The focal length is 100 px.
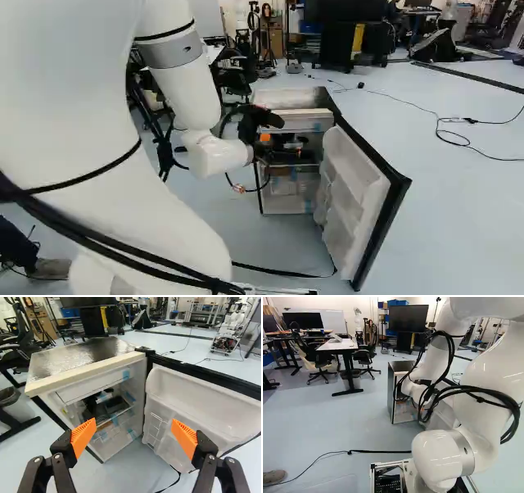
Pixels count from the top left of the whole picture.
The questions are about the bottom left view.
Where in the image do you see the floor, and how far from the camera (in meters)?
[133,472], 0.721 meters

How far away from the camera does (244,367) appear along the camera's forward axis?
1989 mm

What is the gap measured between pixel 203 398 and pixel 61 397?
55.5 cm

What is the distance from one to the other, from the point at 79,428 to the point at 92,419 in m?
0.027

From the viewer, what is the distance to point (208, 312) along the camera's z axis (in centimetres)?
435.5

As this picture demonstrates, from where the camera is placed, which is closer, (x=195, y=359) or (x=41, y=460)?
(x=41, y=460)

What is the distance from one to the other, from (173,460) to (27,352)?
183.4 cm

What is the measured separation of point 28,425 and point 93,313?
3602 mm

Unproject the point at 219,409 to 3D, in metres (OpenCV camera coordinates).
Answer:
(0.297, 0.037, 0.338)

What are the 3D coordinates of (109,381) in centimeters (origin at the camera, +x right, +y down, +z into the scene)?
(-13.0, -9.2, 51.2)

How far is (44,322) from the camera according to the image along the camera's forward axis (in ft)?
10.899

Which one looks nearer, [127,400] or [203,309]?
[127,400]

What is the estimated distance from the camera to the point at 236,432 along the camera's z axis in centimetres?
31.2

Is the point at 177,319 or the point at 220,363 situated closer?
the point at 220,363

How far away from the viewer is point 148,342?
3371 mm

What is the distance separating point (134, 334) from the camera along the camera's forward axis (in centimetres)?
423.9

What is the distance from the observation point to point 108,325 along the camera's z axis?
4.033m

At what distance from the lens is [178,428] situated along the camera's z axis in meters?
0.158
